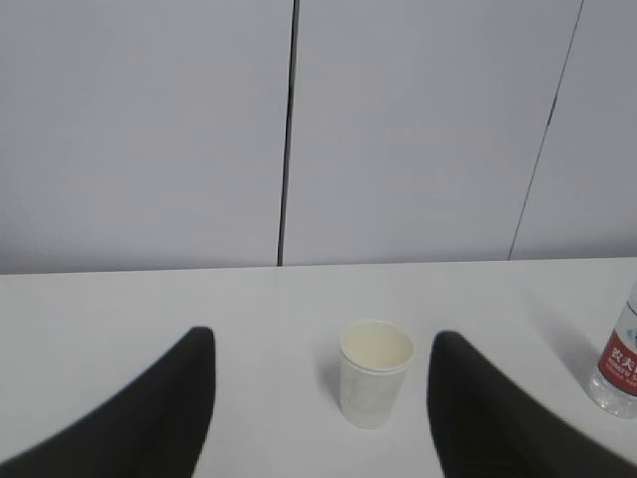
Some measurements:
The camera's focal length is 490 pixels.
- What depth would a depth sensor at the camera report for the spot at (x=7, y=128)? (in cm)
- 59.2 cm
- Could you work out the distance between the spot at (x=150, y=115) and the spot at (x=7, y=128)? (in cm)
- 16.7 cm
- For the log: distance between the spot at (x=606, y=287) and the spot at (x=595, y=196)? (in cm)
- 14.9 cm
- How far off is the spot at (x=278, y=54) from whoever took this picture? (in cm)
- 60.5 cm
- Any idea how far the spot at (x=356, y=368) is from the spot at (x=278, y=54)? (in cm)
- 38.6 cm
